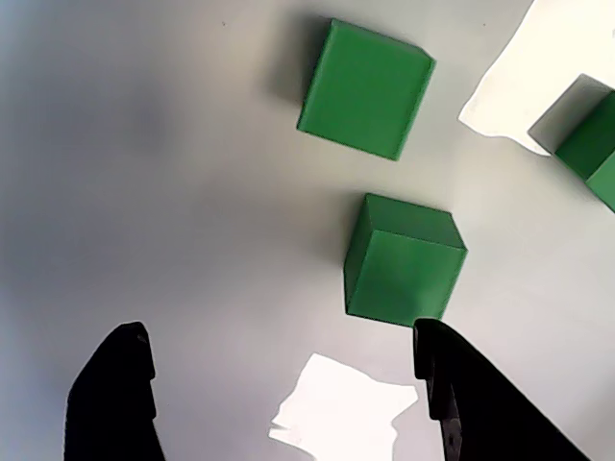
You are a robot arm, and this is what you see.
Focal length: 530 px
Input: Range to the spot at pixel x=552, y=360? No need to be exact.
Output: About 14 centimeters.
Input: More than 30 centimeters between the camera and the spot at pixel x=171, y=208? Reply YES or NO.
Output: NO.
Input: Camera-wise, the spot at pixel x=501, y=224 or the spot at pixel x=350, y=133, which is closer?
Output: The spot at pixel x=350, y=133.
